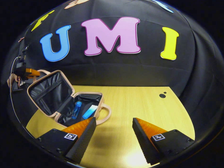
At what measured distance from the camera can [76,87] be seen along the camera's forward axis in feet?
2.384

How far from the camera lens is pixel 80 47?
16.52 inches

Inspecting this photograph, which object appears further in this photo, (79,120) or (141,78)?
(141,78)

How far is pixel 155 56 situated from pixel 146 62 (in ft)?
0.286

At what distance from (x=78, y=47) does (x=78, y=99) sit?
42.7cm

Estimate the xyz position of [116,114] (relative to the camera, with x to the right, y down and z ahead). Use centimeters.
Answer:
(2.7, 19.9, 41.2)

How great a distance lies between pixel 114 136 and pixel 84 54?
22.38 inches

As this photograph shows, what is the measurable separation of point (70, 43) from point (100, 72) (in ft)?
1.087

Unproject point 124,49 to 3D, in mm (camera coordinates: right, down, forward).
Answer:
(76, -242, 430)

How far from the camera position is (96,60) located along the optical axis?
0.491m

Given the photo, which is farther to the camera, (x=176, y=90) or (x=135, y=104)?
(x=176, y=90)

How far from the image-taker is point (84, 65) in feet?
1.701

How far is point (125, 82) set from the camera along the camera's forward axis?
622mm

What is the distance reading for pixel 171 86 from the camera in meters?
0.600

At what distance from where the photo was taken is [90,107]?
46.9 cm

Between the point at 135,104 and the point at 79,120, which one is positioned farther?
the point at 135,104

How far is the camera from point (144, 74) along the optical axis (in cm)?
54.9
